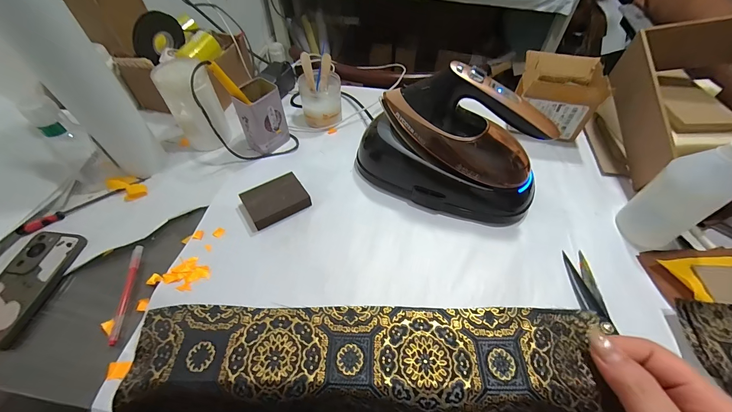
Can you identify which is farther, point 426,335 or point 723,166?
point 723,166

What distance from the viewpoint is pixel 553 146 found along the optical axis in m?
0.611

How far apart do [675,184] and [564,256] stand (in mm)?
166

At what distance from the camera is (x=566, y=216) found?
0.518m

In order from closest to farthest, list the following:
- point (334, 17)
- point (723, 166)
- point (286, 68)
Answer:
point (723, 166) → point (286, 68) → point (334, 17)

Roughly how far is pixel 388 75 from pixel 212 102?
413 mm

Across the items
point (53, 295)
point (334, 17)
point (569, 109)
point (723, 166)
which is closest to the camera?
point (723, 166)

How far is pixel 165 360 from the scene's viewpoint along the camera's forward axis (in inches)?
7.69

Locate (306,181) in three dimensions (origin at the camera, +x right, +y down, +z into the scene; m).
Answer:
(-0.108, -0.043, 0.559)

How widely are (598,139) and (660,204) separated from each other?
0.226 meters

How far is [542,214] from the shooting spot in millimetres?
515

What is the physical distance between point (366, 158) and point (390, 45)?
1.642 m

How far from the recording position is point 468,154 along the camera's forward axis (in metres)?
0.467

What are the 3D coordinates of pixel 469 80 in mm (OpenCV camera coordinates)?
(135, -164, 408)

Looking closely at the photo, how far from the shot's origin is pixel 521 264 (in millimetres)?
460

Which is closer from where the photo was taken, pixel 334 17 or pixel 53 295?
pixel 53 295

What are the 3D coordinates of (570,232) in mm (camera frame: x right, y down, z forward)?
(326, 42, 497)

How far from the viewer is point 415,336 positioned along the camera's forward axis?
20.4cm

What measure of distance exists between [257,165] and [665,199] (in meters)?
0.651

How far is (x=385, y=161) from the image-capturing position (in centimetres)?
55.1

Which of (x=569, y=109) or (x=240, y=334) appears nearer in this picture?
(x=240, y=334)

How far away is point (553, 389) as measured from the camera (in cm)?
18.6

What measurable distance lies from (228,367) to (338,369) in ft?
0.223
